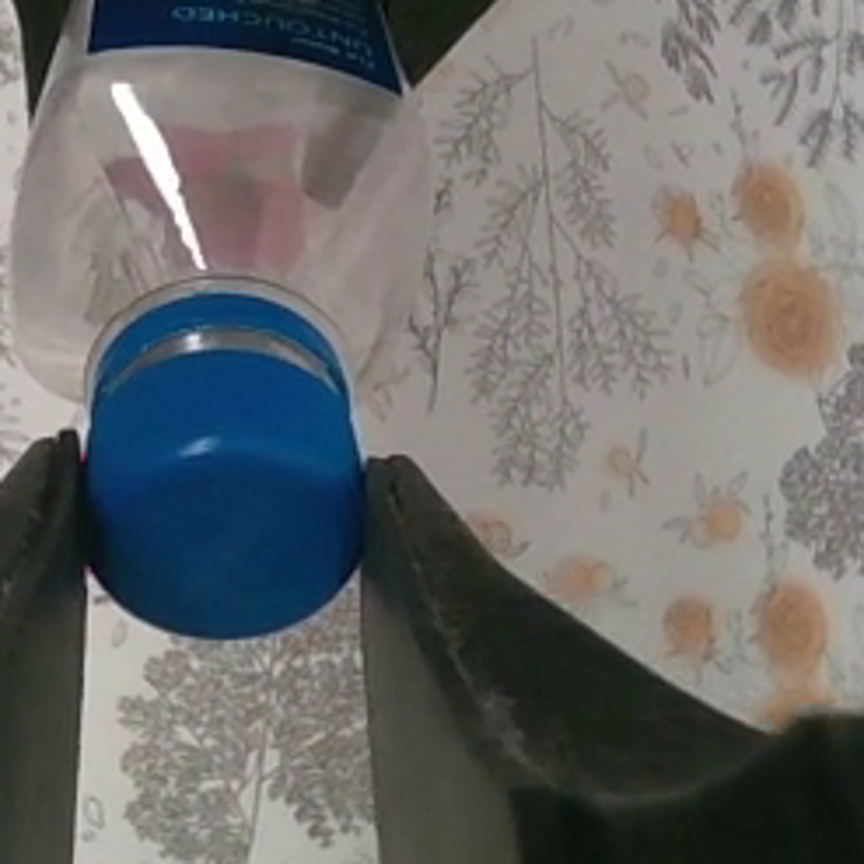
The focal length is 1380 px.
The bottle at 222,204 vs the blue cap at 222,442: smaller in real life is the blue cap.
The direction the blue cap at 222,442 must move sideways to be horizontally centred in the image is right.
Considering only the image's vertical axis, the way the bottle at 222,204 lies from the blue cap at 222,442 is up.
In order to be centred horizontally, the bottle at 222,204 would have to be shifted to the right.
